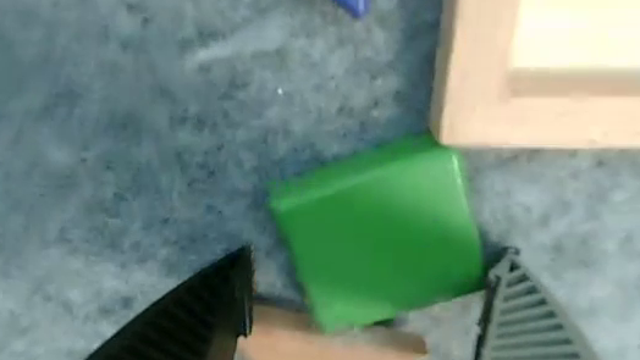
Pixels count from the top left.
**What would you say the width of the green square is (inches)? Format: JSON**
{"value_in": 1.4}

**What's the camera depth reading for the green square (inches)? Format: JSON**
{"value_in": 4.2}

